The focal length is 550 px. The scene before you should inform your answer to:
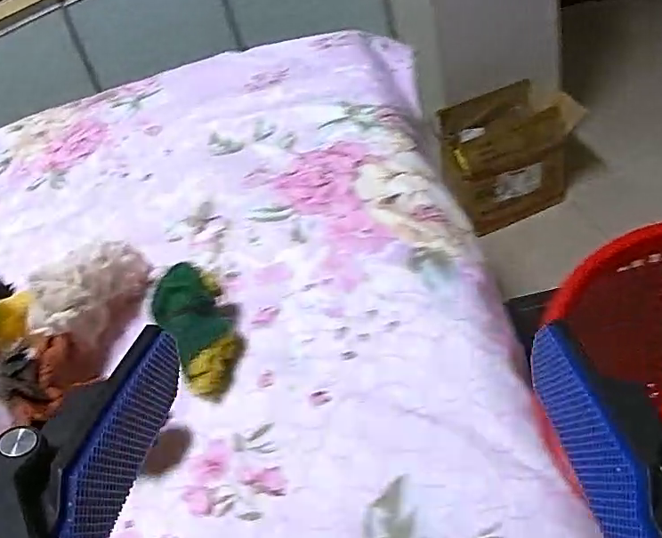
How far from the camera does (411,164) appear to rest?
1.219ft

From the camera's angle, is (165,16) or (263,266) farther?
(165,16)

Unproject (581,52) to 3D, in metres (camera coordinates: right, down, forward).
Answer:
(0.893, -0.748, 1.692)

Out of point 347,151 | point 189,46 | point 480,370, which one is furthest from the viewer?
point 189,46

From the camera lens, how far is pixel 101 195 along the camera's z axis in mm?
440

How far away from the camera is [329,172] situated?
37.9 centimetres

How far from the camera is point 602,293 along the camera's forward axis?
0.301m

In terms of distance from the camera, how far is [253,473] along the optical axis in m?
0.238

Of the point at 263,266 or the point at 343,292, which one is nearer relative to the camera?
the point at 343,292

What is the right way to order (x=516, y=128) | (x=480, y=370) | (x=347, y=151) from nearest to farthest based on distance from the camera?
(x=480, y=370)
(x=347, y=151)
(x=516, y=128)

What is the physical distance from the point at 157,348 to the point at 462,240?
0.247 m

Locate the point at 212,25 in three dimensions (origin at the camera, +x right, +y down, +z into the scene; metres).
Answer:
(-0.284, -0.561, 1.169)

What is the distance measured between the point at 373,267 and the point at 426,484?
0.427ft

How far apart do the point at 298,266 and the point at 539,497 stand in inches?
7.33

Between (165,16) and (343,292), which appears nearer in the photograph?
(343,292)

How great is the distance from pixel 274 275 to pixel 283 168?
0.355 ft

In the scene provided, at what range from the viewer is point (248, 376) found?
0.277 m

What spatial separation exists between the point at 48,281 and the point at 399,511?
22.3cm

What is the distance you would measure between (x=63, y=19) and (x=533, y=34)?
42.74 inches

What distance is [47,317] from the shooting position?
0.941 ft

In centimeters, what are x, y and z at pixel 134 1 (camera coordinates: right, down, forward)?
(-45.5, -59.0, 107.8)

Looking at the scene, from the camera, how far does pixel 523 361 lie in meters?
0.265

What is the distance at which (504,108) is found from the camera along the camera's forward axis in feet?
3.834
